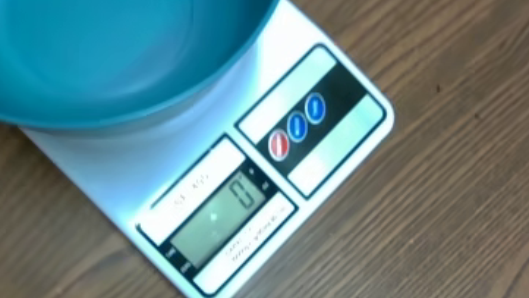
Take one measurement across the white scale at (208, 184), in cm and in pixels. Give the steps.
Physical size: about 15.1 cm
Edge pixels: (117, 225), (317, 27)
Size in the image = sqrt((317 - 117)^2 + (225 - 27)^2) = 281 px
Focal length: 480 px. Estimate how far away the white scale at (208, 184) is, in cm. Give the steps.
Distance from the camera = focal length * physical size / size in the image = 480 * 15.1 / 281 = 25.8 cm
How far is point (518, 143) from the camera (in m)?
0.274
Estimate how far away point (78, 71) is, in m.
0.231
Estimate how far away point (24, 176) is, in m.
0.265
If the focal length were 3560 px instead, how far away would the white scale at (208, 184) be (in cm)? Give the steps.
Distance from the camera = focal length * physical size / size in the image = 3560 * 15.1 / 281 = 191.3 cm
